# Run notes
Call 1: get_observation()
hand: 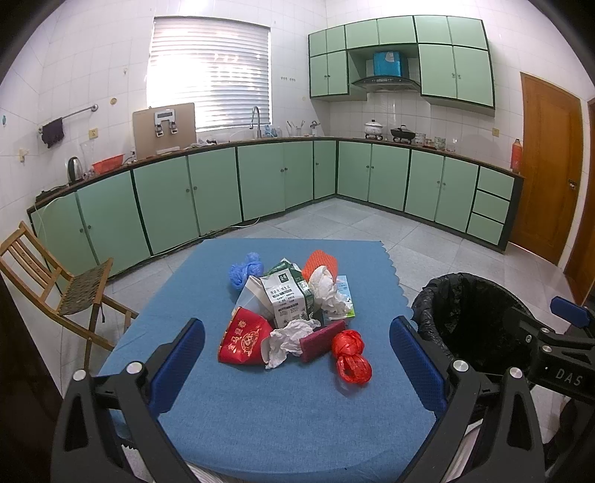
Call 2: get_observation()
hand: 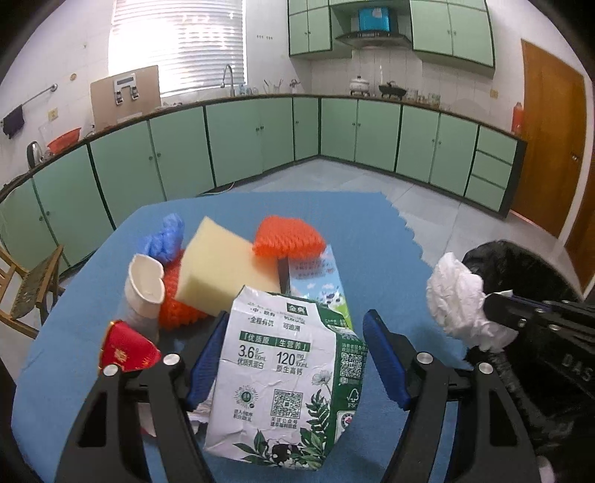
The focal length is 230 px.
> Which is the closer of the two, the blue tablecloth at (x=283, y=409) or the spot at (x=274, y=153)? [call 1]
The blue tablecloth at (x=283, y=409)
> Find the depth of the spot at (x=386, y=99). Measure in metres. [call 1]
Approximately 2.16 m
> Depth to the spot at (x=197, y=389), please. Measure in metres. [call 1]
Approximately 0.26 m
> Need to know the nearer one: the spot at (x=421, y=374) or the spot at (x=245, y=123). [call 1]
The spot at (x=421, y=374)
